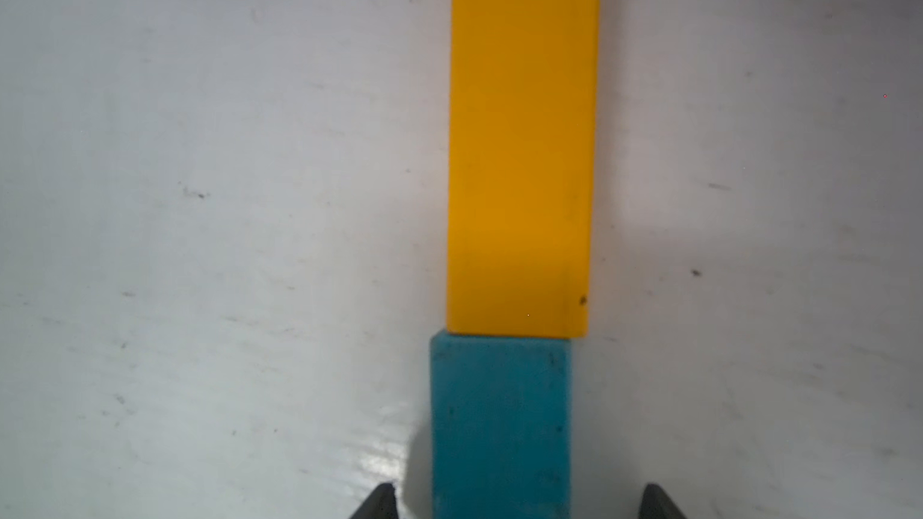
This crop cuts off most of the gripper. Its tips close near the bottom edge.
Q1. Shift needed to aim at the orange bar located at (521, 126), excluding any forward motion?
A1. right by 0.1 cm, up by 7.8 cm

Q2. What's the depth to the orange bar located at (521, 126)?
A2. 7.6 cm

